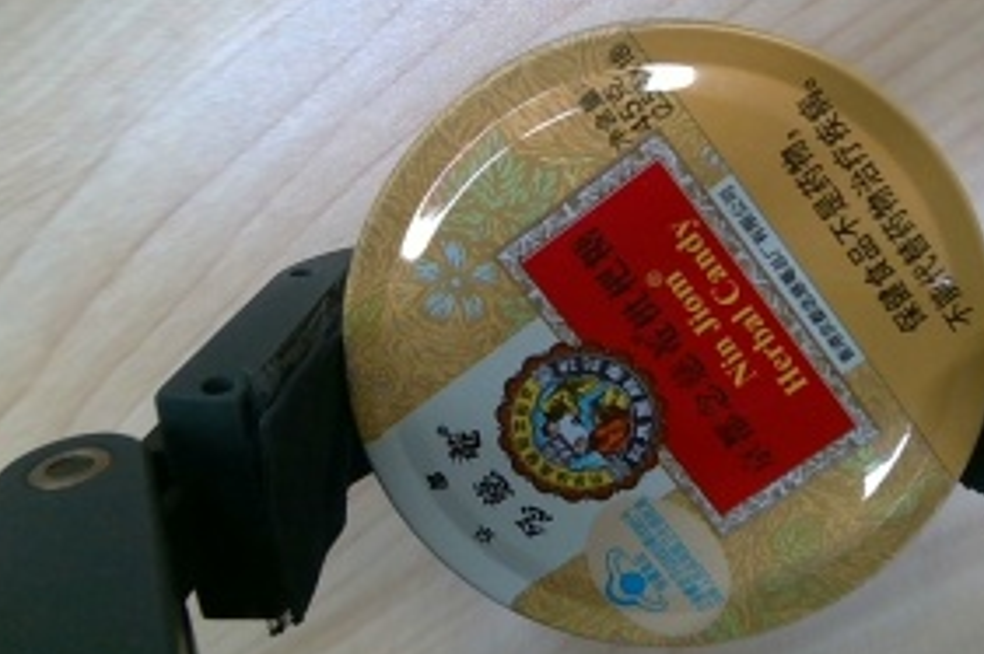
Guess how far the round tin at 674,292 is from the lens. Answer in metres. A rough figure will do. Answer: around 0.07 metres
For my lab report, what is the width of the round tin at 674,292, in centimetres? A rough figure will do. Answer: around 6 centimetres
